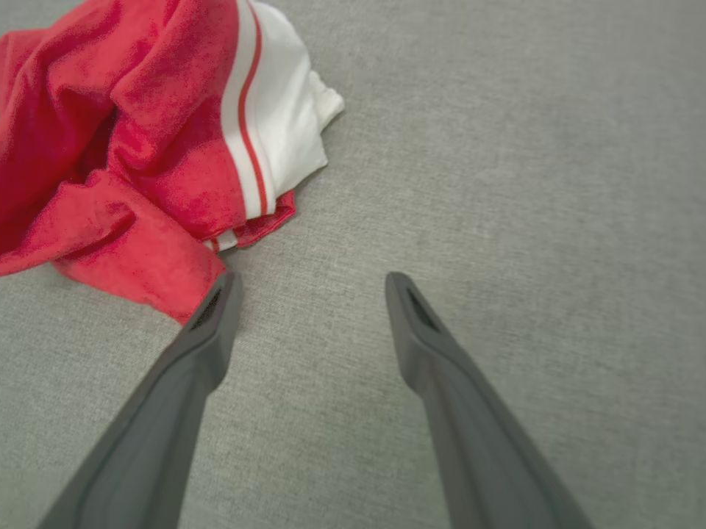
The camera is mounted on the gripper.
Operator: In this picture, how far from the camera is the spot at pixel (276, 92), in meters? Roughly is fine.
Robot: Its depth is about 0.17 meters.
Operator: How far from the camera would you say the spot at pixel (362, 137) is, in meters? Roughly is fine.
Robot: It's about 0.20 meters away.
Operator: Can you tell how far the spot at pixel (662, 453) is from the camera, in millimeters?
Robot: Approximately 167 millimeters.
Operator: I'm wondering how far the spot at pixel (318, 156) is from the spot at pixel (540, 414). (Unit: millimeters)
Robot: Looks like 162 millimeters.
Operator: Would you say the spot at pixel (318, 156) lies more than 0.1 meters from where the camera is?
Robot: Yes.
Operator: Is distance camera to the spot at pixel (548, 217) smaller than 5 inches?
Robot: No.
